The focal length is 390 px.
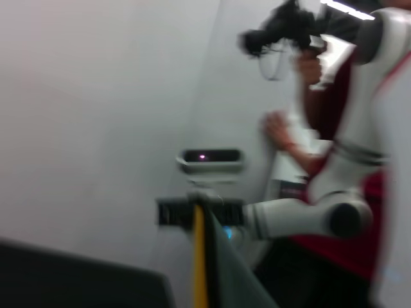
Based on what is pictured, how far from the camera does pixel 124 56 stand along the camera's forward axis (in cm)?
82.9

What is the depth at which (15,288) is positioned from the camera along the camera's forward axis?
0.675 m

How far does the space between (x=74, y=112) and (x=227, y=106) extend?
0.345m

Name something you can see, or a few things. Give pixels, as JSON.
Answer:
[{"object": "towel", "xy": [234, 275]}]

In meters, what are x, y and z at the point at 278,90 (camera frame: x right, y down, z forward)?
(0.190, -0.160, 0.963)

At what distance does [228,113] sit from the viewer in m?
0.932

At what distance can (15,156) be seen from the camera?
0.794 meters

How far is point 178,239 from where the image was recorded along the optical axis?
94.6 centimetres

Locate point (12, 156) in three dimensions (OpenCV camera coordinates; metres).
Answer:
(-0.378, 0.002, 0.793)

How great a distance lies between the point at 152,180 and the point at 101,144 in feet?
0.465

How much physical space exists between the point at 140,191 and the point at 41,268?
254mm

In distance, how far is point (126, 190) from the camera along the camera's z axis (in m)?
0.881

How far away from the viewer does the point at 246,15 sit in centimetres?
90.0

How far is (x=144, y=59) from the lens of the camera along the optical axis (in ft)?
2.768

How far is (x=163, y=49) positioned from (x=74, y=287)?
0.516 meters
